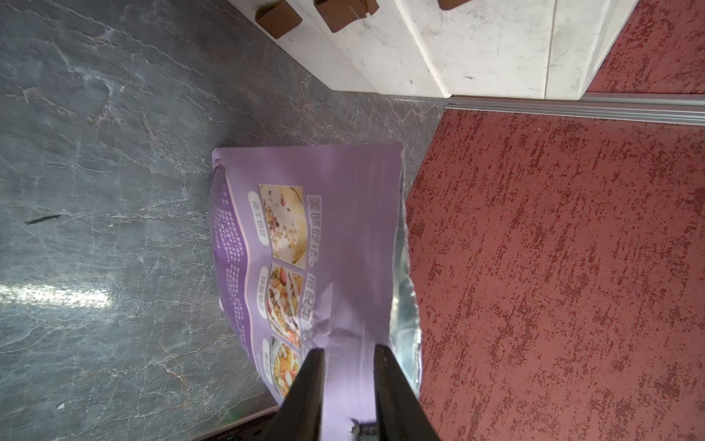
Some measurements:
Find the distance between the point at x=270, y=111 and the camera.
26.9 centimeters.
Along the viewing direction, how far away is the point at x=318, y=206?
12.4 centimeters.
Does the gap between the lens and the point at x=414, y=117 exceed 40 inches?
Nope.
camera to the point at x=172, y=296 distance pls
24.7 centimeters.
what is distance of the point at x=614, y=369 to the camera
39.7 centimeters.
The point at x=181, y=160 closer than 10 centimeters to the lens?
Nope.
